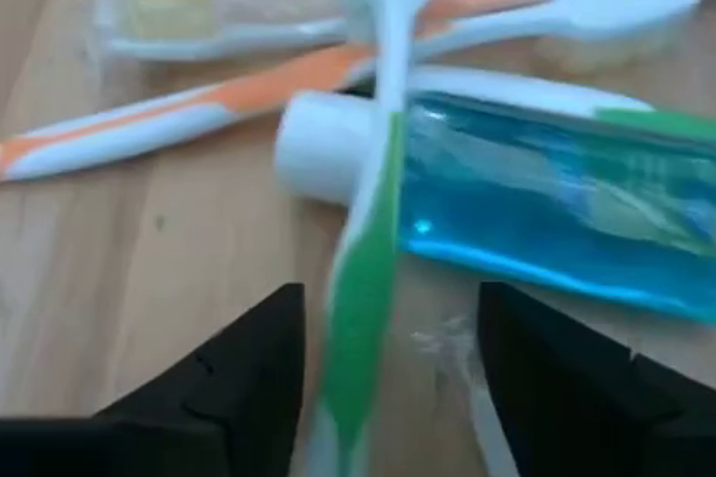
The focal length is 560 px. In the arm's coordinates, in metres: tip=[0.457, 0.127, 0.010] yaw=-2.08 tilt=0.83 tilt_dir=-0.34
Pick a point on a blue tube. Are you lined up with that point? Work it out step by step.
Blue tube: at (587, 206)
Where the gripper would land if it went straight down: (391, 302)
Error right in the picture ≈ 0.034 m
Error up in the picture ≈ 0.010 m
Picture right, in the arm's axes = (cos(yaw), sin(yaw)) = (cos(-2.08), sin(-2.08)) = (-0.487, -0.873)
Picture up, in the arm's axes = (-sin(yaw), cos(yaw)) = (0.873, -0.487)
Move = error right * picture right + error up * picture up = 0.034 * (-0.487, -0.873) + 0.010 * (0.873, -0.487) = (-0.008, -0.035) m
Target = tip + move = (0.457, 0.127) + (-0.008, -0.035) = (0.449, 0.092) m
Distance to move = sqrt((-0.008)^2 + (-0.035)^2) = 0.036 m
Lined up (within 0.02 m)? 0.036 >= 0.02, so no
